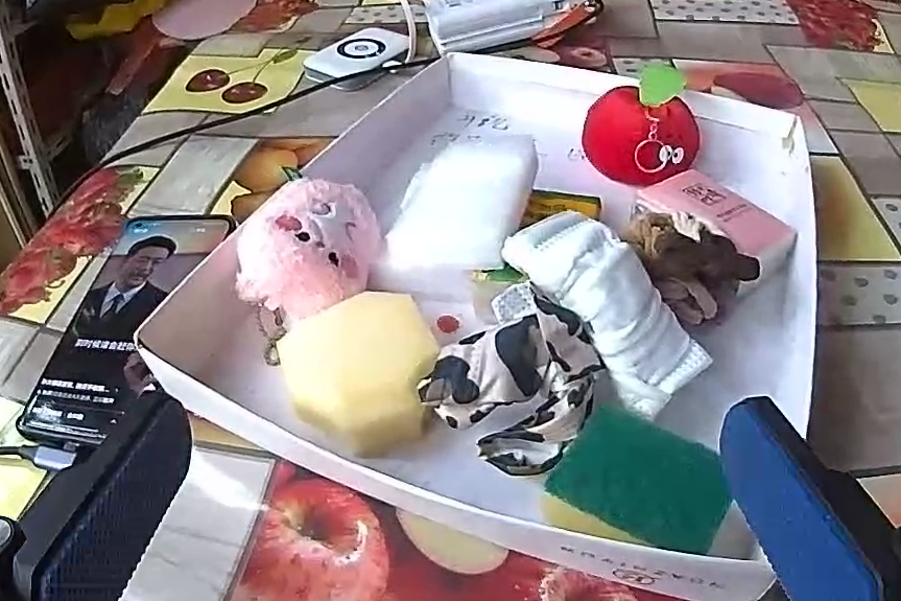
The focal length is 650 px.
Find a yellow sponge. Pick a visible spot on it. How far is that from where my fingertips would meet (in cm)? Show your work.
Where the fingertips would meet: at (453, 395), depth ~ 13.1 cm
Yellow sponge: at (359, 371), depth ~ 24.0 cm
Ahead = object depth - fingertip depth = 24.0 - 13.1 = 10.9 cm
Right of the fingertips ~ -3.6 cm
Down from the fingertips ~ 2.0 cm
Distance = sqrt(ahead**2 + right**2 + down**2) = sqrt(10.9**2 + (-3.6)**2 + 2.0**2) = 11.7 cm
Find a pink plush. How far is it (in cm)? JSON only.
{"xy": [312, 246], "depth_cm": 27.9}
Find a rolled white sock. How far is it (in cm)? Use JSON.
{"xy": [615, 303], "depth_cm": 22.6}
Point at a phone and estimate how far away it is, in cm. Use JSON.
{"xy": [119, 329], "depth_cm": 28.8}
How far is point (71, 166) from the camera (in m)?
1.089
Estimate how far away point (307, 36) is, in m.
0.611
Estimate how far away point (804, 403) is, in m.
0.202
